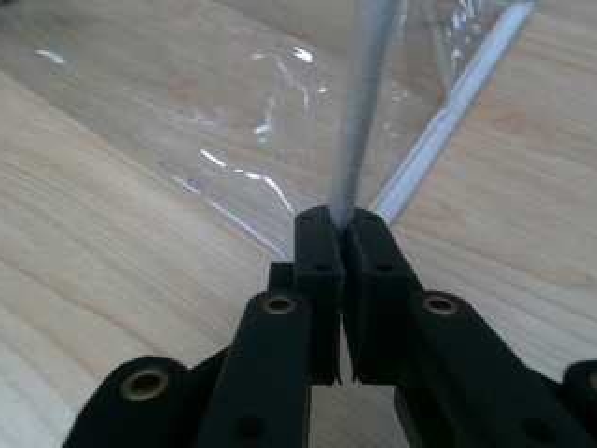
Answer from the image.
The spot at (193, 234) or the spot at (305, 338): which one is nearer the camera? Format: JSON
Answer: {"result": "spot at (305, 338)"}
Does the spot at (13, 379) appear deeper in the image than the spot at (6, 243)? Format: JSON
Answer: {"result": false}
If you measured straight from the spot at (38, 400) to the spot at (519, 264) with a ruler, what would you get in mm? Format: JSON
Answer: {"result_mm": 155}
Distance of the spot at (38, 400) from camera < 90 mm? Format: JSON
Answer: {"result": false}
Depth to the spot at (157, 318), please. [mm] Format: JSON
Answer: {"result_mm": 127}
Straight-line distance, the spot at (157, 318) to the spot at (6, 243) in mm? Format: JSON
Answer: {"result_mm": 64}
